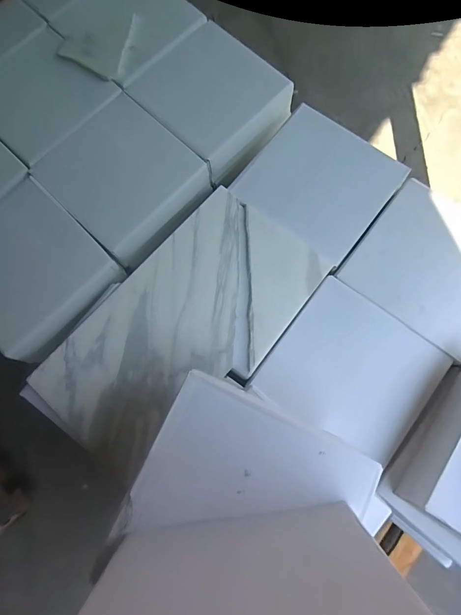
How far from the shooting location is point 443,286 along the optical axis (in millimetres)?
776

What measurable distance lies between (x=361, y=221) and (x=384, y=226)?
51 millimetres

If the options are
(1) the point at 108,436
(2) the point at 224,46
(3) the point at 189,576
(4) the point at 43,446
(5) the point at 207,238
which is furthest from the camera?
(4) the point at 43,446

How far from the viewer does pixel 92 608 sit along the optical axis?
0.457 m

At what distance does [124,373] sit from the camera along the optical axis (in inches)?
28.99

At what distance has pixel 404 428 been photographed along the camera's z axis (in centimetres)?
74.0

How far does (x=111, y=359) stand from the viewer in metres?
0.750

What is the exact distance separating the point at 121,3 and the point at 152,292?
803 millimetres

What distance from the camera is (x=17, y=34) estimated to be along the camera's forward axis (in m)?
1.007

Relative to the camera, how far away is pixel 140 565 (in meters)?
0.482

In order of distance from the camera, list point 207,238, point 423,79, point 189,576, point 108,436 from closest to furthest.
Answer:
point 189,576, point 108,436, point 207,238, point 423,79

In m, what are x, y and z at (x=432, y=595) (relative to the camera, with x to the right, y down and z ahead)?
(0.605, 0.859, 1.074)

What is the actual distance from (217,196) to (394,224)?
0.410m

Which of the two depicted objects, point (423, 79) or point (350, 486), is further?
point (423, 79)

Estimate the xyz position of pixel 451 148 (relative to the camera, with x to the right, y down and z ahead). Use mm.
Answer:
(913, -655, 1484)

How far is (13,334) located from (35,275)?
0.551ft

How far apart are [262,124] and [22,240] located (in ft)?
2.237

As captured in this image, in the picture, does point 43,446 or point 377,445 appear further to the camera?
point 43,446

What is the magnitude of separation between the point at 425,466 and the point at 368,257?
436 mm

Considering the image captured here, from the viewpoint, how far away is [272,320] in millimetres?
777

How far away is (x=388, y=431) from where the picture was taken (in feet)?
2.433

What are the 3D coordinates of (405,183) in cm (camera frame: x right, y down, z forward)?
(41.1, -29.1, 84.2)
